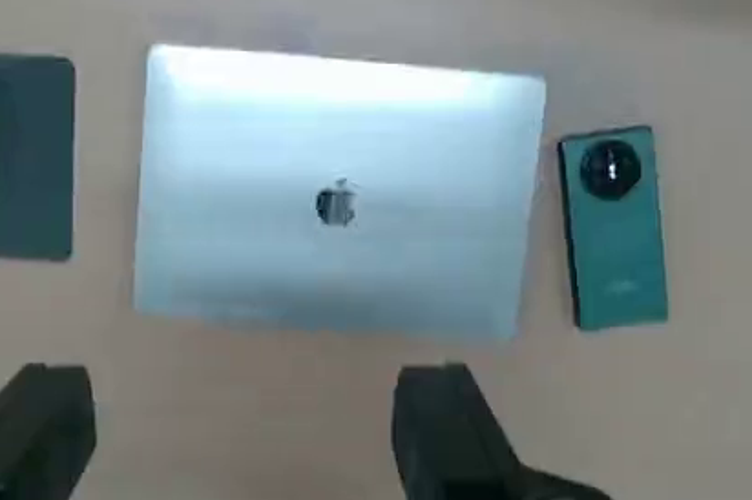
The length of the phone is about fifteen centimetres.
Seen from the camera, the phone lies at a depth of fifty-three centimetres.
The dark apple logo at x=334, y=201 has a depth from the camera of fifty-five centimetres.
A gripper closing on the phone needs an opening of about seven centimetres.
